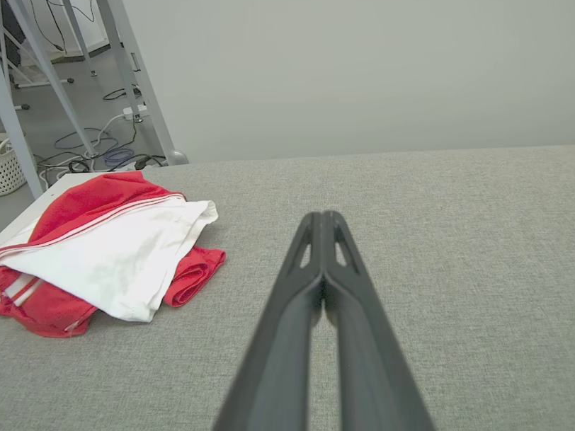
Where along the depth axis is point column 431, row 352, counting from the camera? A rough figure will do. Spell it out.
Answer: nine inches
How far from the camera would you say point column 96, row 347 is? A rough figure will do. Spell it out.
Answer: eleven inches
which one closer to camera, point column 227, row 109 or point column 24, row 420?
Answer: point column 24, row 420
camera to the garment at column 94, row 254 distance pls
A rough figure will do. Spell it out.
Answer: eleven inches
